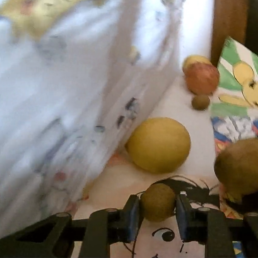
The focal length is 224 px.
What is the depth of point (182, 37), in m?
0.462
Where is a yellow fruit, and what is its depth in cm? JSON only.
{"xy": [193, 59], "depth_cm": 42.1}
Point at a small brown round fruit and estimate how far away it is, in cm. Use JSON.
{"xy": [157, 202], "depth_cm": 15.1}
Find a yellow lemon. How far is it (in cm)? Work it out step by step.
Location: (159, 144)
Edge pixels: (143, 171), (175, 120)
Size in pixels = sqrt((175 - 143)**2 + (171 - 120)**2) = 60 px
Real size ~ 5.8 cm
Distance = focal length * real size / size in pixels = 224 * 5.8 / 60 = 21.7 cm
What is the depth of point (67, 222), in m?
0.089
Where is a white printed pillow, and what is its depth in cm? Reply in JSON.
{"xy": [19, 57], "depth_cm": 6.0}
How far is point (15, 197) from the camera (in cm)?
7.3
